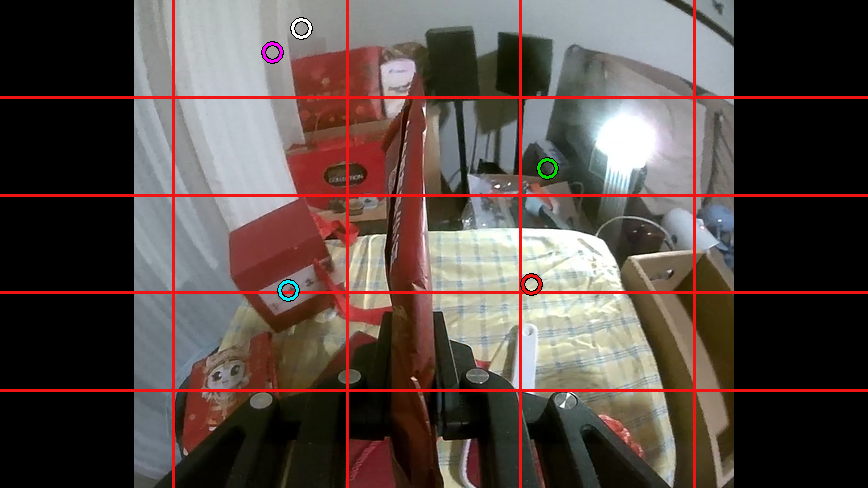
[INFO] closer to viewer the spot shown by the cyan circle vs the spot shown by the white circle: spot shown by the cyan circle
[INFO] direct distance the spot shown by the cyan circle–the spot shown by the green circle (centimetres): 94.6
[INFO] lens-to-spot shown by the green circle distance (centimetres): 97.2
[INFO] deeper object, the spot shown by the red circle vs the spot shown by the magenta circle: spot shown by the magenta circle
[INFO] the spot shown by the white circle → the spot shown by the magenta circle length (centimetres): 31.7
